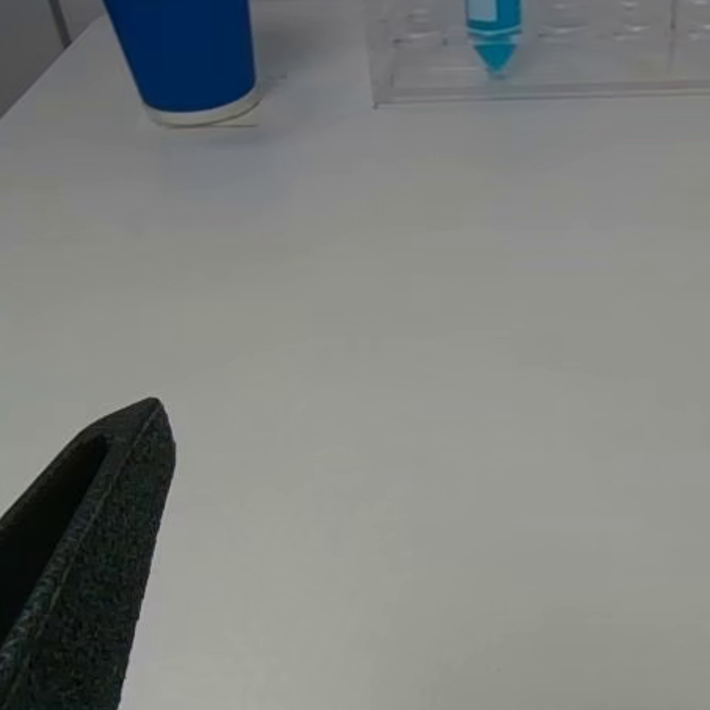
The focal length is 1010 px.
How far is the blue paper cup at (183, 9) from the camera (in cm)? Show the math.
Actual size ≈ 6.5 cm
Edge pixels: (109, 16), (249, 4)
Apparent size = √((249 - 109)² + (16 - 4)²) = 141 px
Depth = focal length · actual size / apparent size = 1010 · 6.5 / 141 = 46.6 cm
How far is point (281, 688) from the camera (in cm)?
25.9
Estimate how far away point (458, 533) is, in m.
0.296
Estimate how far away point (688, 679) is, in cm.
25.5
